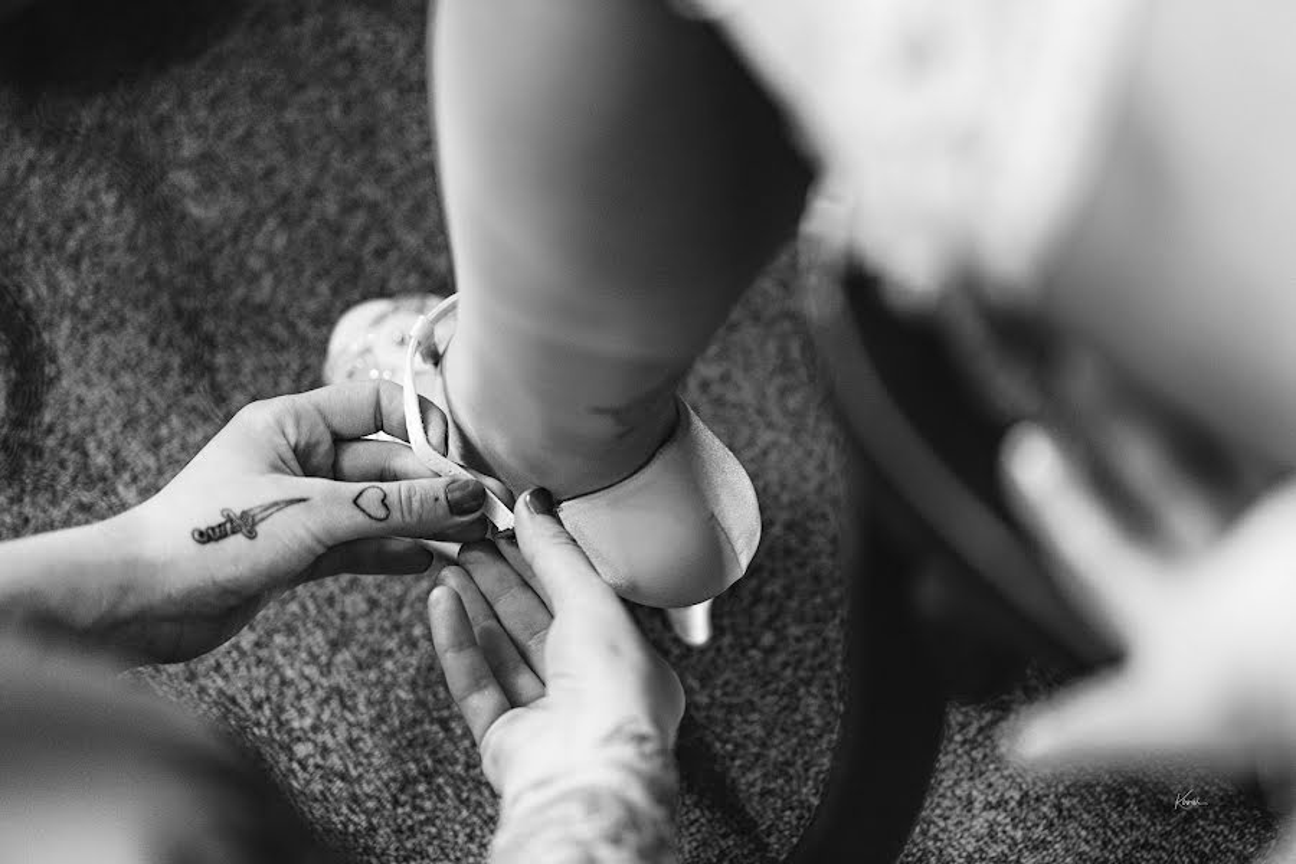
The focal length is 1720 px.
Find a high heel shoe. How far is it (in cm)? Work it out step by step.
Pixel: (611, 524)
Edge pixels: (339, 321), (745, 572)
Size in the image = √((745 − 339)² + (572 − 321)²) = 477 px
Actual size ≈ 19.9 cm
Distance = focal length × actual size ÷ size in the image = 1720 × 19.9 ÷ 477 = 71.8 cm
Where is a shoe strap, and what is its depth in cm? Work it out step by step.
Pixel: (416, 415)
Edge pixels: (414, 326), (497, 530)
Size in the image = √((497 − 414)² + (530 − 326)²) = 220 px
Actual size ≈ 9.1 cm
Distance = focal length × actual size ÷ size in the image = 1720 × 9.1 ÷ 220 = 71.1 cm
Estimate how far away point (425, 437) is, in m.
0.71
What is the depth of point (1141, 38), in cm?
41.1
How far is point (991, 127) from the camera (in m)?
0.42
